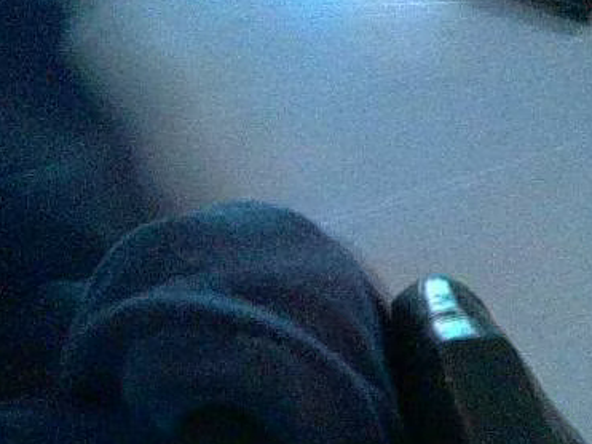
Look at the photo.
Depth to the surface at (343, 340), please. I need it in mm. 70 millimetres.
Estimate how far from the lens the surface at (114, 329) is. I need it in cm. 6.9 centimetres.
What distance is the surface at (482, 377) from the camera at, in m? 0.064 metres.
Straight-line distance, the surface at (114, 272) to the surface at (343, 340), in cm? 3.2 centimetres.
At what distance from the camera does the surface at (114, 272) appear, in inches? 3.3 inches.
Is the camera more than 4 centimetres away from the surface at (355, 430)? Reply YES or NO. YES.
